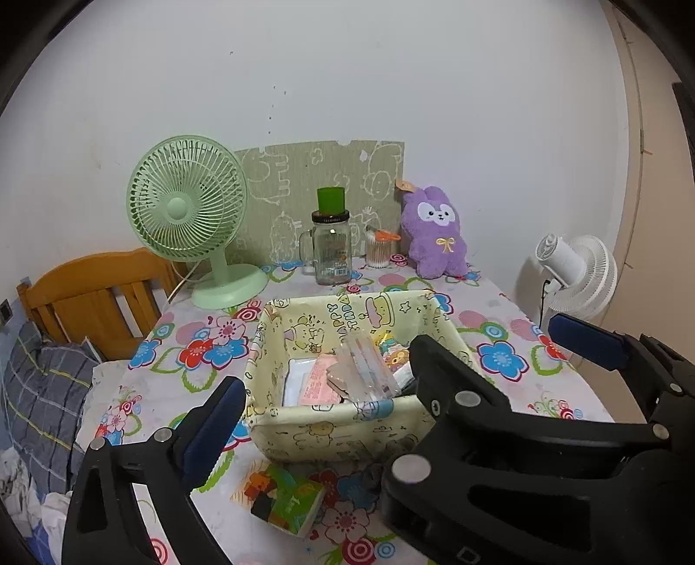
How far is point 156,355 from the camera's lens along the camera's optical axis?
1.151 feet

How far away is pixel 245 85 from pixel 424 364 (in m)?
0.636

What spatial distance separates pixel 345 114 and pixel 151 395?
2.085ft

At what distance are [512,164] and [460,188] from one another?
19.8cm

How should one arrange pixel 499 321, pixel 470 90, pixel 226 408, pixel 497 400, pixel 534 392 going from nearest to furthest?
1. pixel 497 400
2. pixel 226 408
3. pixel 534 392
4. pixel 499 321
5. pixel 470 90

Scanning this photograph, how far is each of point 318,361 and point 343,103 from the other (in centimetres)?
52.6

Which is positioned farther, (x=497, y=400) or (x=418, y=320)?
(x=418, y=320)

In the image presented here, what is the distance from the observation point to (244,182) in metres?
0.357

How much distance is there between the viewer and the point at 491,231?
2.218 feet

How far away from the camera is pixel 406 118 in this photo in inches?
19.51

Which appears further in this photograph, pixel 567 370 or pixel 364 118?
pixel 364 118

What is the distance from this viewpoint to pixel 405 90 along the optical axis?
456 millimetres

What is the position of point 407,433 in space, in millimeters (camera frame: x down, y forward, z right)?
(110, 206, 49)

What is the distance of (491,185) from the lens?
0.603 metres

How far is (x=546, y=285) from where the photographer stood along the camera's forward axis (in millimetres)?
616

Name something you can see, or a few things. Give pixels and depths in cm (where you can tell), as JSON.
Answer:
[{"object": "green desk fan", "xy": [191, 217], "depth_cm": 33.6}, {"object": "wooden chair", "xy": [96, 296]}, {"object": "yellow cartoon-print fabric basket", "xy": [330, 430], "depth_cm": 18.7}, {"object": "pink packet", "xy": [319, 385], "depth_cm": 26.8}, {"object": "small colourful tissue pack", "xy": [287, 500], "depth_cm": 17.1}]

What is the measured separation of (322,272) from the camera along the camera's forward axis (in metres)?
0.511

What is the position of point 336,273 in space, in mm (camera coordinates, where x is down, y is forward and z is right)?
(-59, 512, -27)
